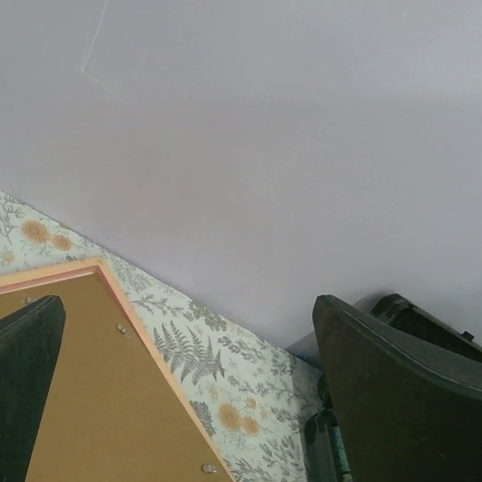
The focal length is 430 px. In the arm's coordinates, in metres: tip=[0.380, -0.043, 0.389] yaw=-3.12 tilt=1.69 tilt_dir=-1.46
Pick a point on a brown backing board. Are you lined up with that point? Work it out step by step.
Brown backing board: at (122, 432)
Where the gripper would land if it went straight down: left of the image
Error right in the image ~ 0.148 m
Error up in the image ~ 0.122 m
Image right, in the arm's axes = (cos(yaw), sin(yaw)) = (cos(-3.12), sin(-3.12)) = (-1.000, -0.022)
Image up, in the arm's axes = (-sin(yaw), cos(yaw)) = (0.022, -1.000)
Move = error right * image right + error up * image up = 0.148 * (-1.000, -0.022) + 0.122 * (0.022, -1.000) = (-0.145, -0.125) m
Goal = tip + move = (0.380, -0.043) + (-0.145, -0.125) = (0.235, -0.168) m
Length of the move = sqrt((-0.145)**2 + (-0.125)**2) = 0.191 m
Lined up (within 0.02 m)? 0.191 >= 0.02, so no
